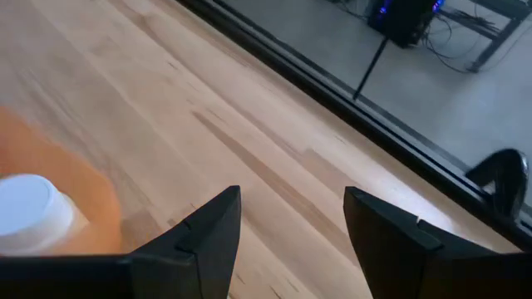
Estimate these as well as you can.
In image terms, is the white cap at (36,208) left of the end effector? yes
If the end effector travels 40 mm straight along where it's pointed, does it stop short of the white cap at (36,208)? no
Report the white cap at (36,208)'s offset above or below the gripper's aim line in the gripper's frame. down: 21 mm
